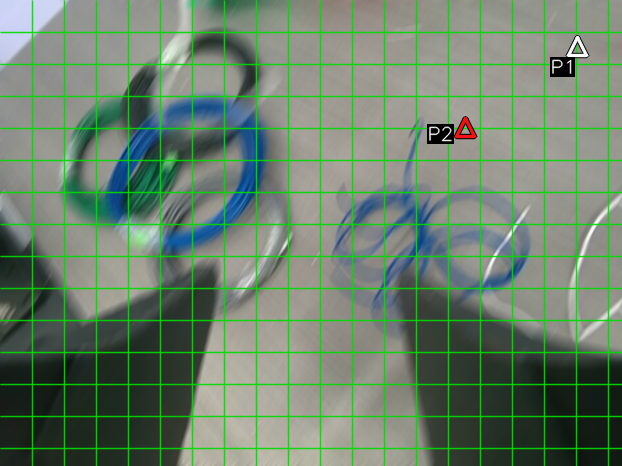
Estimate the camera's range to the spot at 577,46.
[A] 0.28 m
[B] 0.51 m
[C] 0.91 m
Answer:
[A] 0.28 m
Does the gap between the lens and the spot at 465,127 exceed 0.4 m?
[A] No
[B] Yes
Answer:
[A] No
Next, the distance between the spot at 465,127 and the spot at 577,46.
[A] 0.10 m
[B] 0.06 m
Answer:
[A] 0.10 m
